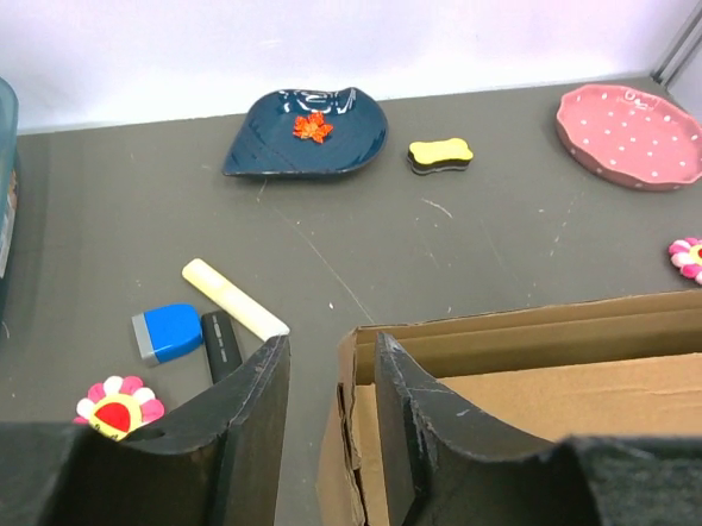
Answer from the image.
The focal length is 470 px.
Q1. Of the two sideways gaps around the box at column 610, row 365, is the gap to the left border the smaller one?
A1. No

Q2. If this photo were printed mirror-reversed across a two-page spread, which page would the box at column 610, row 365 be on, left or right?
A2. Left

